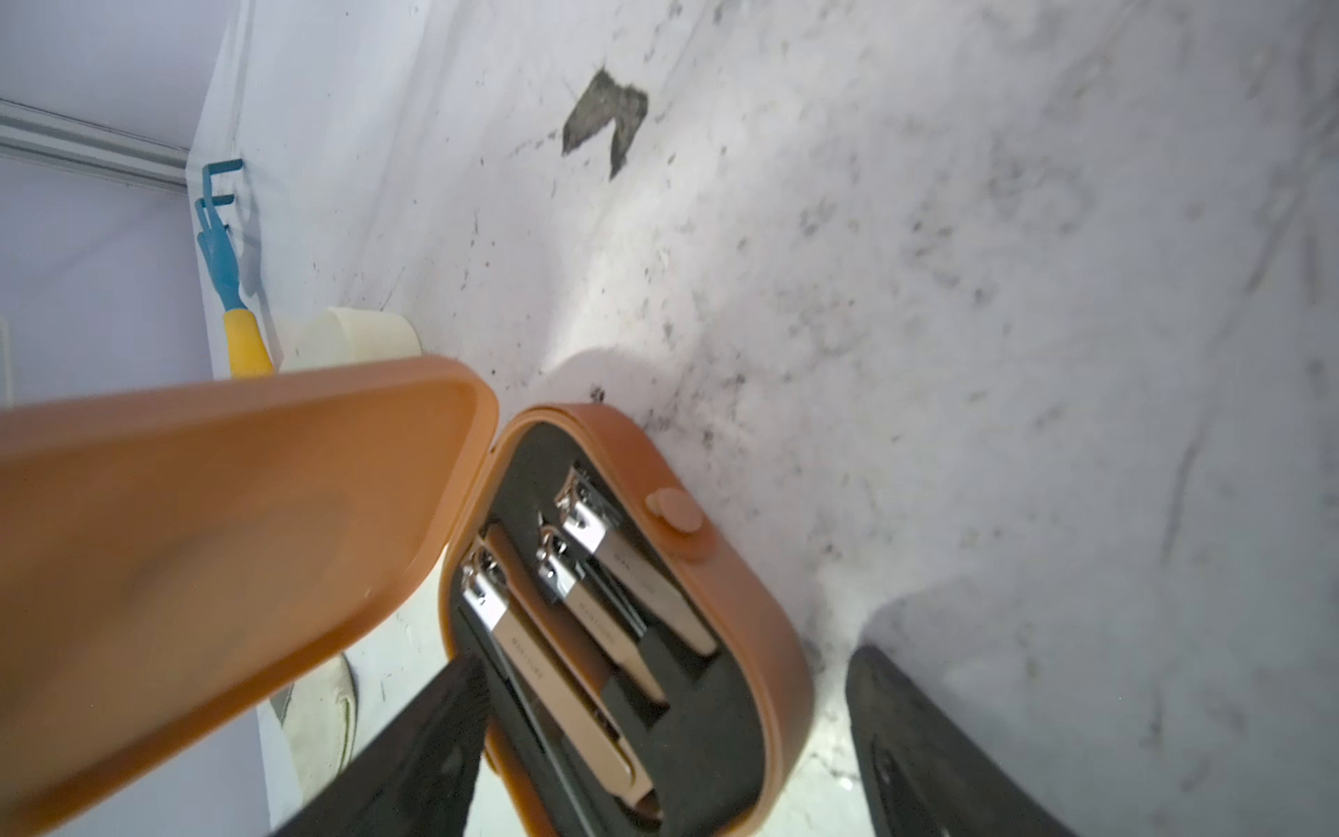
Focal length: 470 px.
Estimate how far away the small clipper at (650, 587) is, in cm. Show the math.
Real size ≈ 4.8 cm
Edge pixels: (561, 489), (711, 655)
Apparent size = √((711 − 561)² + (655 − 489)²) = 224 px
Depth = focal length × real size ÷ apparent size = 470 × 4.8 ÷ 224 = 10.1 cm
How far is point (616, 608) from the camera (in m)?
0.110
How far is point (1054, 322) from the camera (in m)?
0.077
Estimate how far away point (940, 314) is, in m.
0.086
